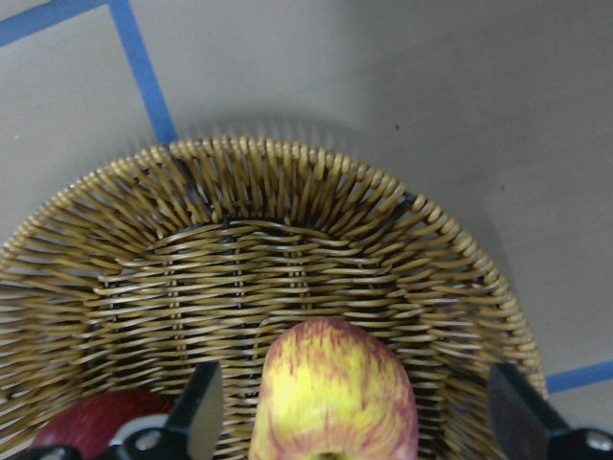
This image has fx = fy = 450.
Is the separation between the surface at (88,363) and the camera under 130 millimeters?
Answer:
Nope
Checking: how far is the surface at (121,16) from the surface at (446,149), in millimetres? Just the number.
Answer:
161
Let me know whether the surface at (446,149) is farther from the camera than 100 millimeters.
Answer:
Yep
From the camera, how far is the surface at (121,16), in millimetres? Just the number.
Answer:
202
